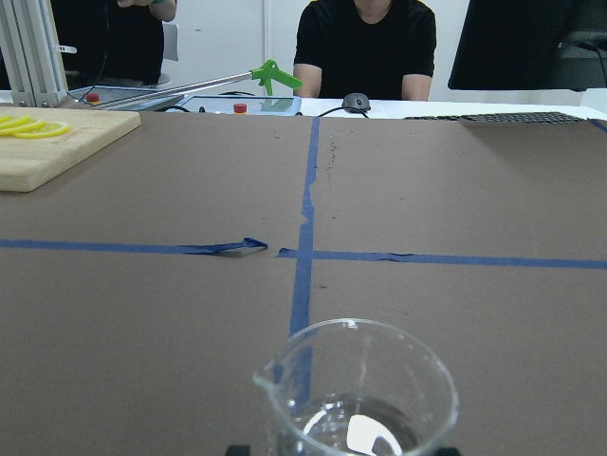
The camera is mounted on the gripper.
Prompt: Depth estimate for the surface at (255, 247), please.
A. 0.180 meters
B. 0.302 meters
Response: B.

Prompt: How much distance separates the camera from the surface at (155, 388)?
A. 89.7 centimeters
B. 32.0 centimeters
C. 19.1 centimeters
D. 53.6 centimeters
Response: C.

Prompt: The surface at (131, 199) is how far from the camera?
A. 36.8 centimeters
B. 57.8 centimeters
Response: A.

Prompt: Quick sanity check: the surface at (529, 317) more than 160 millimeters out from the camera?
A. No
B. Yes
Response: B.

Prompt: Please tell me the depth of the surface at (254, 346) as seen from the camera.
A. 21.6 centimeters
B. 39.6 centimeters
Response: A.

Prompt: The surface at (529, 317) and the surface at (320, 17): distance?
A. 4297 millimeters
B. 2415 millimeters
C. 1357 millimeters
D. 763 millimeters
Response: C.

